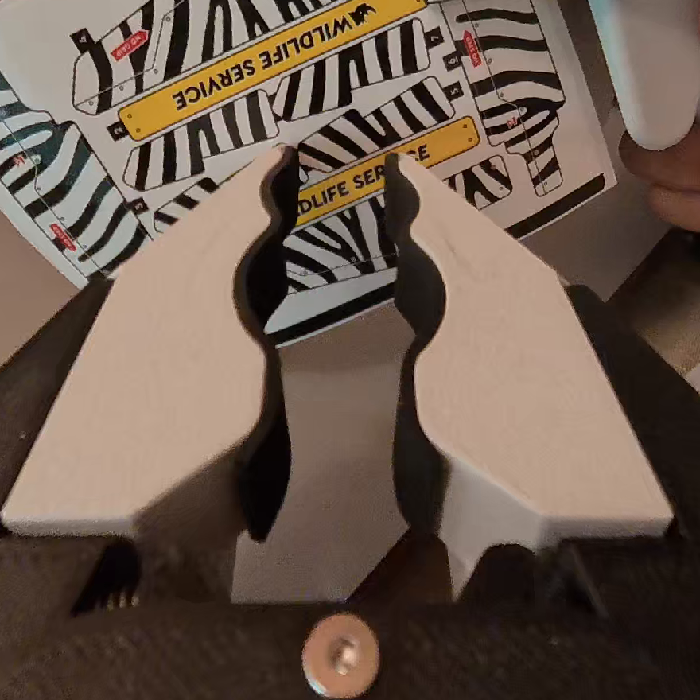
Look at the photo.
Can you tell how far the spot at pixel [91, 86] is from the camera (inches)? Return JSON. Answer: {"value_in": 5.0}
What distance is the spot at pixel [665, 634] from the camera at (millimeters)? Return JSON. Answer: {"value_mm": 61}
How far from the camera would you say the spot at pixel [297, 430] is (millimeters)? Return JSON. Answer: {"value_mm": 193}
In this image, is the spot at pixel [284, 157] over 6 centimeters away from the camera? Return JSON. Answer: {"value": true}
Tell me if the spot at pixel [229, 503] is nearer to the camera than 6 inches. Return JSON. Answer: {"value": true}
